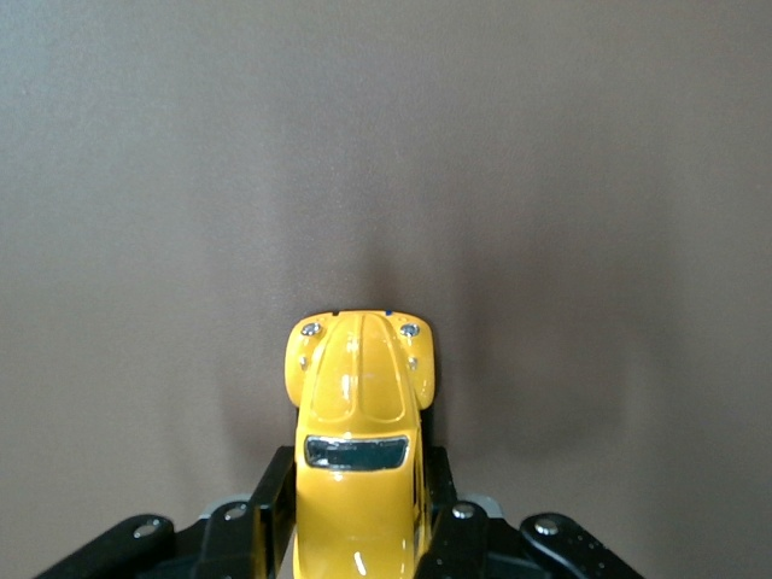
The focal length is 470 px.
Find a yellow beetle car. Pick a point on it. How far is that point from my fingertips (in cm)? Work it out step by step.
Where the fingertips would meet: pixel (360, 471), depth ≈ 16.4 cm
Yellow beetle car: pixel (358, 465), depth ≈ 13.2 cm
Forward = object depth - fingertip depth = 13.2 - 16.4 = -3.2 cm
Right of the fingertips ≈ 0.2 cm
Down from the fingertips ≈ -1.4 cm
Distance = √(forward² + right² + down²) = √((-3.2)² + 0.2² + (-1.4)²) = 3.5 cm
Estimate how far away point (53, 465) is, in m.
0.168
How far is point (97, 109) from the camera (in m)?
0.157
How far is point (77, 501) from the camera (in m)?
0.168
